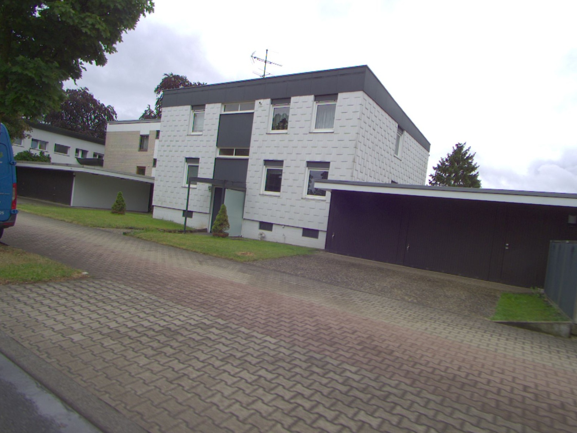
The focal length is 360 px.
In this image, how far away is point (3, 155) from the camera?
7394mm

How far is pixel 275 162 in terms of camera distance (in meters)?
16.4

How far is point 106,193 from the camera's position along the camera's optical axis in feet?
86.6

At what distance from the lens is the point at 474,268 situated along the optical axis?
32.8ft

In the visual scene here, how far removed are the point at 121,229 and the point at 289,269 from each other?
9.18 m

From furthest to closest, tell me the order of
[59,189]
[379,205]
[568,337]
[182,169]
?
[59,189] > [182,169] > [379,205] > [568,337]

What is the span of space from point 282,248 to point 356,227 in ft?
9.12

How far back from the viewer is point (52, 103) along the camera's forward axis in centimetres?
699

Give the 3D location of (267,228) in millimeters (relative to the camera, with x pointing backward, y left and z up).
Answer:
(-16559, 960, -520)

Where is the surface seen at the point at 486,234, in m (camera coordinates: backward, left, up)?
(-9.87, -5.69, -0.48)

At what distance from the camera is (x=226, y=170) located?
59.2ft

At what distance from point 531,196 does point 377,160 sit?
8.06m

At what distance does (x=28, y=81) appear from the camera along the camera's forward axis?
246 inches

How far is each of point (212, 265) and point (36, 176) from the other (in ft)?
85.8

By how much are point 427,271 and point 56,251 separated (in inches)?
381

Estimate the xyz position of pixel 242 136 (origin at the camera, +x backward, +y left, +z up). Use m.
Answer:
(-17.64, 2.24, 3.74)

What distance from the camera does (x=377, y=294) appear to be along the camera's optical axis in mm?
7081

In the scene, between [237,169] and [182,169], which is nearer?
[237,169]

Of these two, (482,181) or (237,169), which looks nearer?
(237,169)

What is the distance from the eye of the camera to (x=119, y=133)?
32.2 metres

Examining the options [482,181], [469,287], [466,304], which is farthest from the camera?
[482,181]

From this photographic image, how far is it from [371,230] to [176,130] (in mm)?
13451

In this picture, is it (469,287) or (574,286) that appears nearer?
(574,286)
